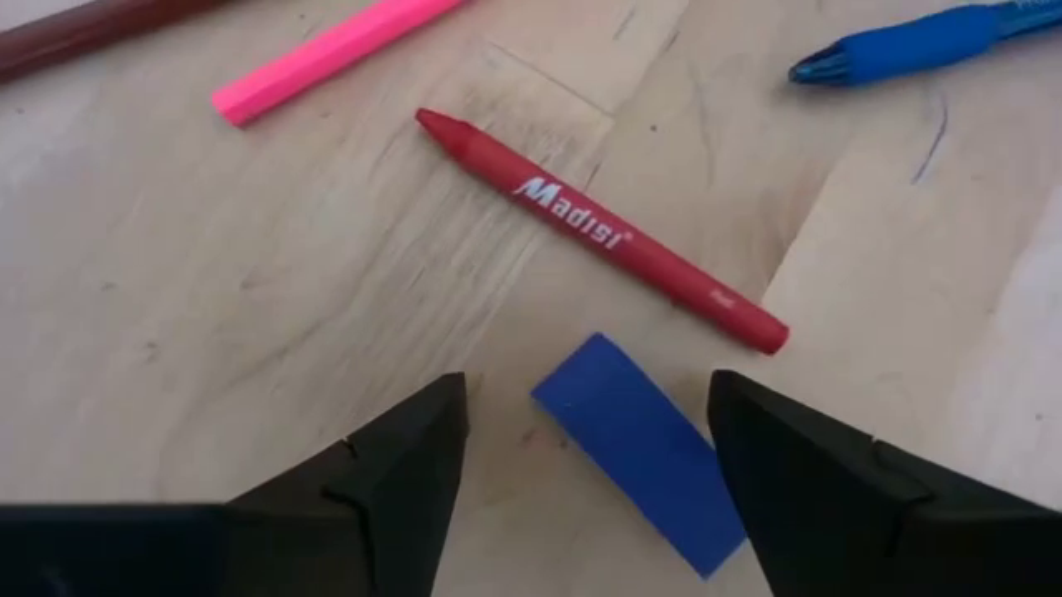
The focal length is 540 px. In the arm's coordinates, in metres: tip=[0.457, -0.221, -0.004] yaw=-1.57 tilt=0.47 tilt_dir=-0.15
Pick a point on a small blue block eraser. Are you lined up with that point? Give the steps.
Small blue block eraser: at (639, 451)
Going straight down, the gripper lands at: (586, 393)
Error right in the image ≈ 0.010 m
Error up in the image ≈ -0.011 m
Image right, in the arm's axes = (cos(yaw), sin(yaw)) = (cos(-1.57), sin(-1.57)) = (0.001, -1.000)
Image up, in the arm's axes = (-sin(yaw), cos(yaw)) = (1.000, 0.001)
Move = error right × image right + error up × image up = 0.010 × (0.001, -1.000) + (-0.011) × (1.000, 0.001) = (-0.011, -0.010) m
Goal = tip + move = (0.457, -0.221) + (-0.011, -0.010) = (0.446, -0.231) m
Length of the move = √((-0.011)² + (-0.010)²) = 0.015 m
Lined up (within 0.02 m)? 0.015 < 0.02, so yes
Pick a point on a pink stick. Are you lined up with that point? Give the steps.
Pink stick: at (332, 53)
Going straight down, the gripper lands at: (586, 393)
Error right in the image ≈ -0.052 m
Error up in the image ≈ 0.066 m
Image right, in the arm's axes = (cos(yaw), sin(yaw)) = (cos(-1.57), sin(-1.57)) = (0.001, -1.000)
Image up, in the arm's axes = (-sin(yaw), cos(yaw)) = (1.000, 0.001)
Move = error right × image right + error up × image up = -0.052 × (0.001, -1.000) + 0.066 × (1.000, 0.001) = (0.066, 0.052) m
Goal = tip + move = (0.457, -0.221) + (0.066, 0.052) = (0.523, -0.169) m
Length of the move = √(0.066² + 0.052²) = 0.084 m
Lined up (within 0.02 m)? 0.084 ≥ 0.02, so no
